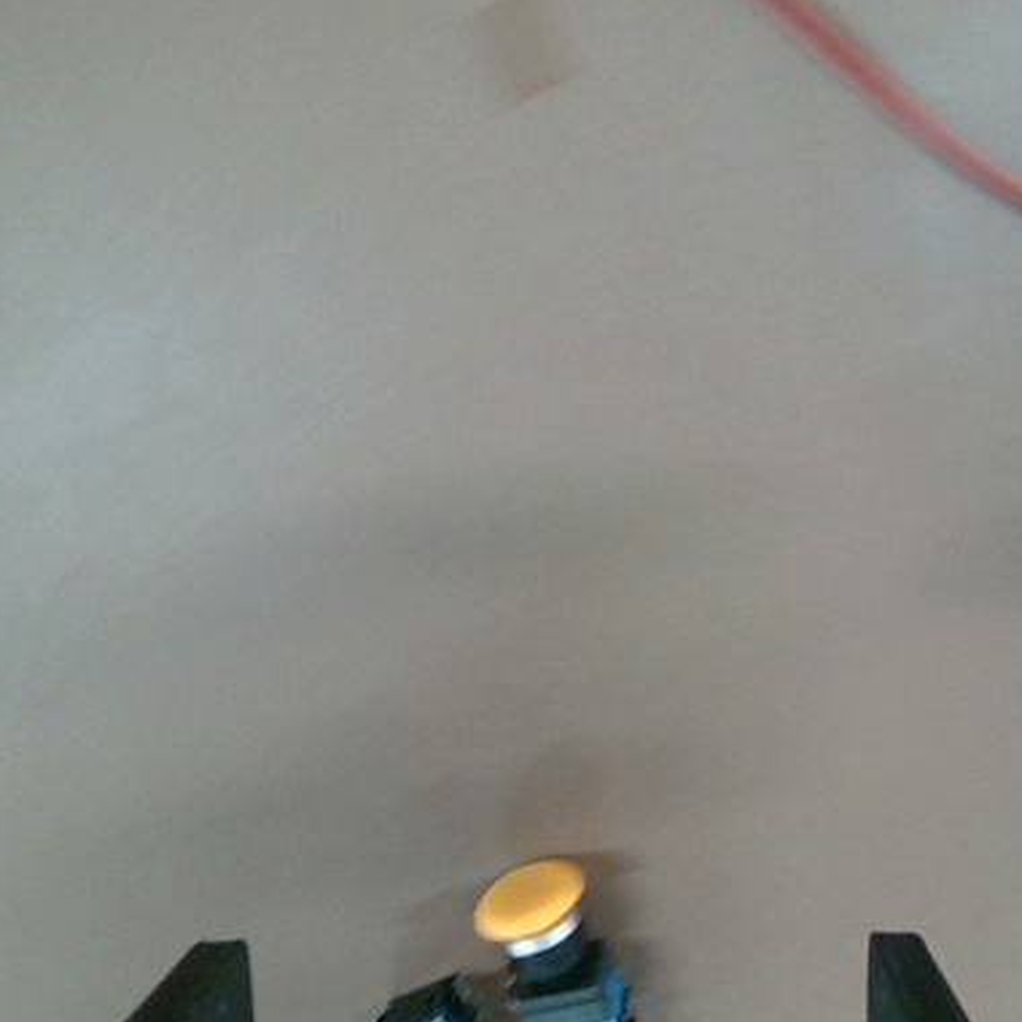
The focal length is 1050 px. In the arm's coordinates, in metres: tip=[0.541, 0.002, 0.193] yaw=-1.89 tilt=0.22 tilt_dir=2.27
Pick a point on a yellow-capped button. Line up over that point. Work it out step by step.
Yellow-capped button: pixel (531, 896)
Going straight down, the gripper lands at: (670, 587)
Error right in the picture ~ -0.048 m
Error up in the picture ~ -0.109 m
Picture right, in the arm's axes = (cos(yaw), sin(yaw)) = (cos(-1.89), sin(-1.89)) = (-0.314, -0.949)
Picture up, in the arm's axes = (-sin(yaw), cos(yaw)) = (0.949, -0.314)
Move = error right * picture right + error up * picture up = -0.048 * (-0.314, -0.949) + (-0.109) * (0.949, -0.314) = (-0.088, 0.080) m
Target = tip + move = (0.541, 0.002) + (-0.088, 0.080) = (0.453, 0.082) m
Length of the move = sqrt((-0.088)**2 + 0.080**2) = 0.119 m
Lined up already (within 0.02 m)? 0.119 >= 0.02, so no
